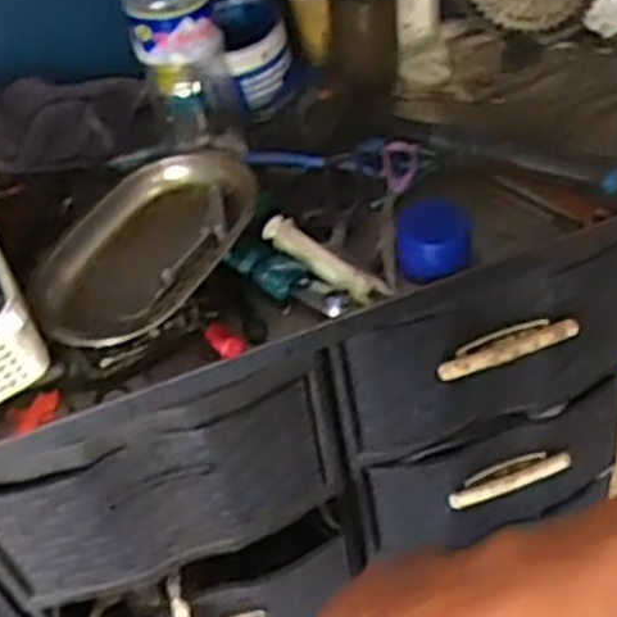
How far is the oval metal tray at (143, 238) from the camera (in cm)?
79.3
